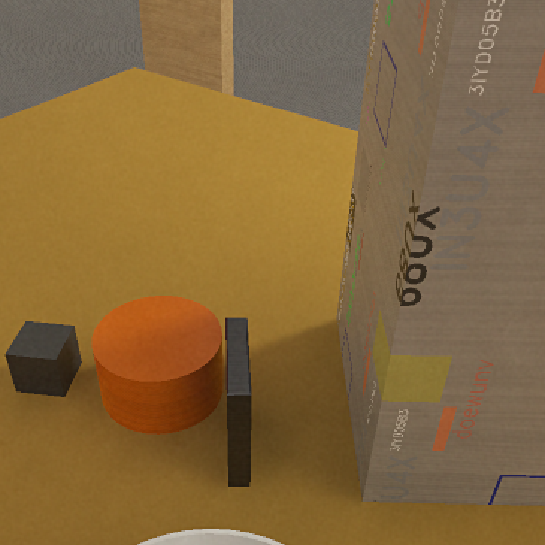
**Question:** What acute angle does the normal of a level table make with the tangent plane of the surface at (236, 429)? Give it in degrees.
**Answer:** 0

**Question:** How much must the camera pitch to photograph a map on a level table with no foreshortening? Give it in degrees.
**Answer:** 54

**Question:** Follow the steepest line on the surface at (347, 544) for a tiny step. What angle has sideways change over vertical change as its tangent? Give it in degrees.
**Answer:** 90

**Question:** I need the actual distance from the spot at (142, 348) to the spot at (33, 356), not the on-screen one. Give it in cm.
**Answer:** 5

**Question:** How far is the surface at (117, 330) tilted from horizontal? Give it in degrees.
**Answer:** 0

